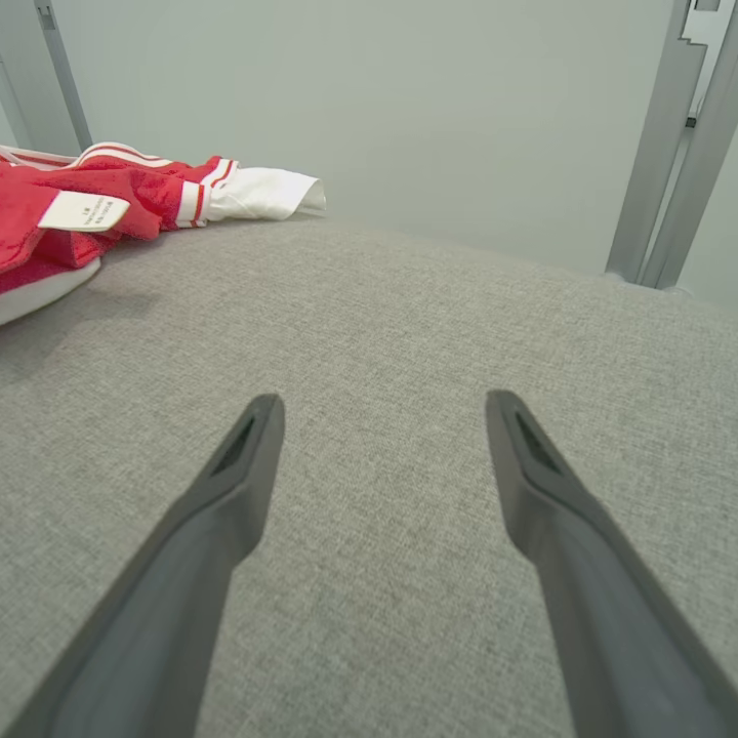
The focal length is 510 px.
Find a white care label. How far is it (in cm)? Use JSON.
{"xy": [81, 211], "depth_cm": 23.0}
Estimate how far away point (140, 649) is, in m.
0.059
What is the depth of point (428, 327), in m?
0.236
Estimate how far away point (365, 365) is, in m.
0.212
